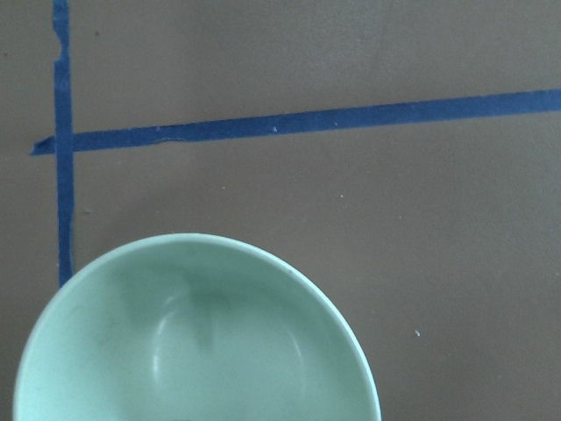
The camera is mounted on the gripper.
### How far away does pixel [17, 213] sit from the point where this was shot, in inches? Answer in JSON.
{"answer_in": 8.5}

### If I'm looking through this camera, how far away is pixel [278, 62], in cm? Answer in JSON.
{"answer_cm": 20.0}

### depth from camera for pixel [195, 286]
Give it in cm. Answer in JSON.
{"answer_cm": 18.5}

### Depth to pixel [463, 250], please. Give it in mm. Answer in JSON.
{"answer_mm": 186}

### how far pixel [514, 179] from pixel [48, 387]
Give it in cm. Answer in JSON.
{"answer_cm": 21.8}

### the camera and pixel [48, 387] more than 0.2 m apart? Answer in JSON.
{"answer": false}

